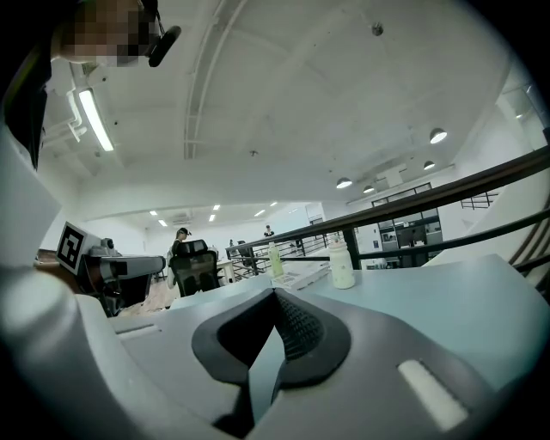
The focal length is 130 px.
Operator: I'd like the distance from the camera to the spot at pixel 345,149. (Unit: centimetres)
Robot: 354.4 centimetres
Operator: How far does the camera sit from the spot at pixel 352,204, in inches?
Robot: 243.5 inches
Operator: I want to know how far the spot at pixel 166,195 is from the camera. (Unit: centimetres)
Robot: 237.7 centimetres
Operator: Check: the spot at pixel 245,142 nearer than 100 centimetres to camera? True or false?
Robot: False
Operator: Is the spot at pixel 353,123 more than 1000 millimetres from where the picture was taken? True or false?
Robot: True
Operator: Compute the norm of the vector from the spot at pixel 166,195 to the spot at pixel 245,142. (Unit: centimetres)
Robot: 223.2 centimetres
